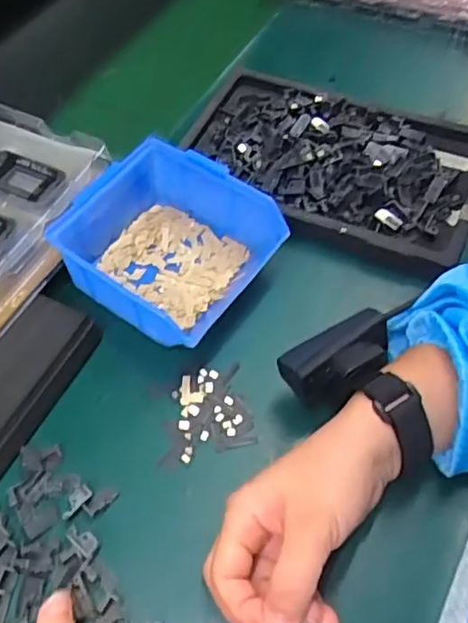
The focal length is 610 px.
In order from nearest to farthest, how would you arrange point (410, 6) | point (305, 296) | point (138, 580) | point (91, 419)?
1. point (138, 580)
2. point (91, 419)
3. point (305, 296)
4. point (410, 6)

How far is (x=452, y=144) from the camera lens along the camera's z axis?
0.517 m

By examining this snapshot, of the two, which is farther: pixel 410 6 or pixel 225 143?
pixel 410 6

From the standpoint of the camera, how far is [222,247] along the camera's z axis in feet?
1.599

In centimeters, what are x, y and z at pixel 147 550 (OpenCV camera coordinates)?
(-5.2, 14.2, 36.9)

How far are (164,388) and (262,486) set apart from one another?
12.2 centimetres

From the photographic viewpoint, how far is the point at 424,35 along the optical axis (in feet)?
2.010

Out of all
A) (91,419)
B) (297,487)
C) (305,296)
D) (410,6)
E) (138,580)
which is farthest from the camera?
(410,6)

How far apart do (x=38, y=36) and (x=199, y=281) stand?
0.525 m

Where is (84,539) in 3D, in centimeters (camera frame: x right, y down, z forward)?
(-9.0, 13.7, 37.2)

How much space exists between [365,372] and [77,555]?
0.662ft

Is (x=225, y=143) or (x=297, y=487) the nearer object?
(x=297, y=487)

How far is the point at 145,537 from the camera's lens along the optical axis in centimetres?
37.4

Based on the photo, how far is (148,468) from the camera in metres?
0.397

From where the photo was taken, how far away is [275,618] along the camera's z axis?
0.995 ft

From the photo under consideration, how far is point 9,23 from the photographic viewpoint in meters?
0.761

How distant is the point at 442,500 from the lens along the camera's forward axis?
39.0 centimetres

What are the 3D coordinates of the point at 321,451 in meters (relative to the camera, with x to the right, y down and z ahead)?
(0.047, 0.076, 0.338)

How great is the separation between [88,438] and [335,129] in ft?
1.058

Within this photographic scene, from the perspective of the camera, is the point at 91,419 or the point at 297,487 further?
the point at 91,419

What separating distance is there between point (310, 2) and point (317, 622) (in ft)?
1.933

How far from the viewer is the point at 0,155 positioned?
0.477 meters

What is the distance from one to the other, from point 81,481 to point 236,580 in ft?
0.402
